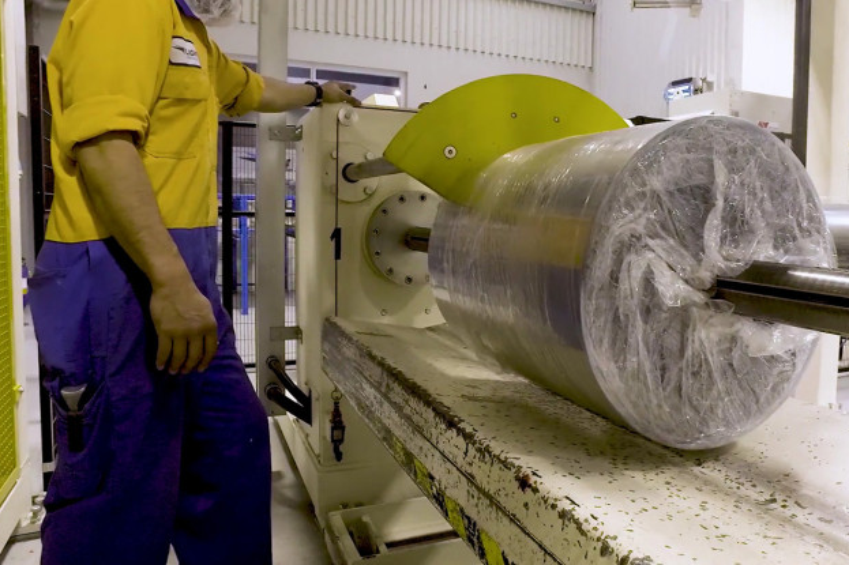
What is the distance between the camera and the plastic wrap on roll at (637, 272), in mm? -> Roughly 1259 mm.
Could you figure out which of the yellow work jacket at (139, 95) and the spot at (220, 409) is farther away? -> It's the spot at (220, 409).
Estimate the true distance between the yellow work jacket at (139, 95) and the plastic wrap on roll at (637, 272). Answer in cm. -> That's roughly 109.5 cm.
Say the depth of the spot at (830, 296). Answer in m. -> It's about 1.195 m away.
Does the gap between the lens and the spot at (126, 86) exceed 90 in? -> No
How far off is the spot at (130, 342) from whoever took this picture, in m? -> Somewhere near 1.734 m.
